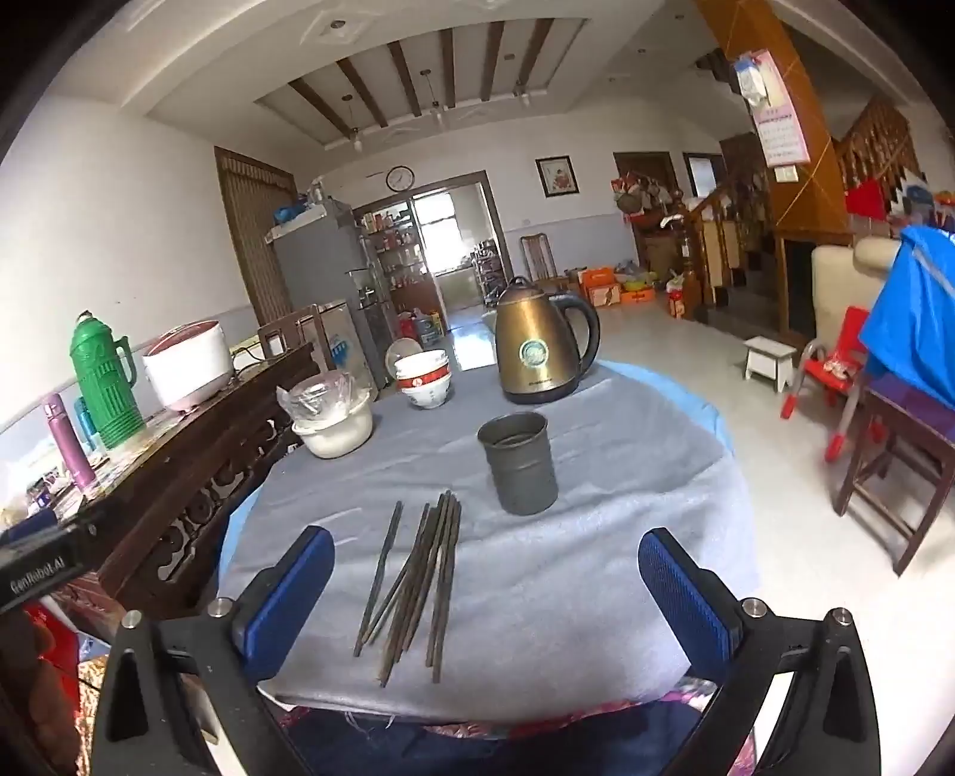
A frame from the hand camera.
<question>Point to a gold kettle.</question>
<answer>(537,353)</answer>
<question>At which pixel can you see a plastic-wrapped dish, and how far away, in m?</question>
<answer>(335,418), 0.675 meters</answer>
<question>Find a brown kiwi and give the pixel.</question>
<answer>I can't answer that: there isn't a brown kiwi in the photo.</answer>
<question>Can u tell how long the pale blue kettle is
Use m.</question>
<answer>I can't answer that: there isn't a pale blue kettle in the photo.</answer>
